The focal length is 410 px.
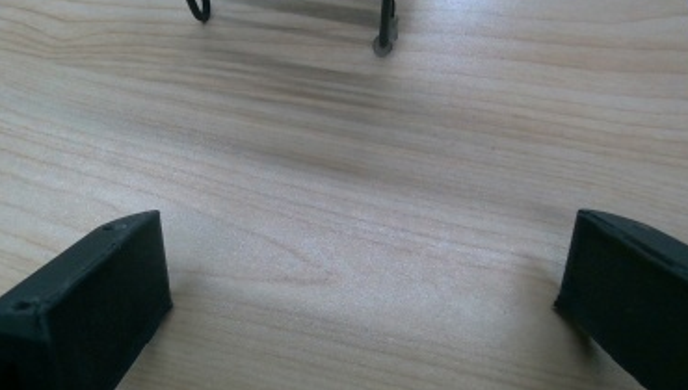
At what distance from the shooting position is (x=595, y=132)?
120 millimetres

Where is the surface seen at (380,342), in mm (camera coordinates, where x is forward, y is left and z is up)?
(92, -8, -34)

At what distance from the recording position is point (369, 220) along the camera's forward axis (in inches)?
4.17

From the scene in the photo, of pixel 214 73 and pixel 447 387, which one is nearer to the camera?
pixel 447 387

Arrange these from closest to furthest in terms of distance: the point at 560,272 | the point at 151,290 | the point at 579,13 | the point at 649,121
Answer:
1. the point at 151,290
2. the point at 560,272
3. the point at 649,121
4. the point at 579,13

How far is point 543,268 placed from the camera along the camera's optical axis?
10.1 cm

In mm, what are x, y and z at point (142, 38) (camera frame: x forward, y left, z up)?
(134, 68, 53)

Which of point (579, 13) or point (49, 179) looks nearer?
point (49, 179)

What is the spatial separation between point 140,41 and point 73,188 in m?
0.06

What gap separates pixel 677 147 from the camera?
11.8cm

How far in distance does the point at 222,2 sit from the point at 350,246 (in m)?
0.10

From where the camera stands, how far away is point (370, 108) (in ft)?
0.40

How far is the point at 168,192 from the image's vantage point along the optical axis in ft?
0.35

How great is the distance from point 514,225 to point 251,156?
0.07 m

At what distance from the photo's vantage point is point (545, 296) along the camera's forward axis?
0.321 feet

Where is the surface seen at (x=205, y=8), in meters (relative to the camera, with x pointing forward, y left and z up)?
(0.136, 0.047, 0.064)

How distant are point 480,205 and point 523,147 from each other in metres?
0.02

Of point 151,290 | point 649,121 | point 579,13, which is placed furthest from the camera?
point 579,13

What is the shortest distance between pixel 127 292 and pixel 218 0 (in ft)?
0.37

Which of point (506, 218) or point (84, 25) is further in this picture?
point (84, 25)

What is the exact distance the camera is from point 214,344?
9.1cm

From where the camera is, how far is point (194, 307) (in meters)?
0.09

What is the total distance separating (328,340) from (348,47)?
92 millimetres
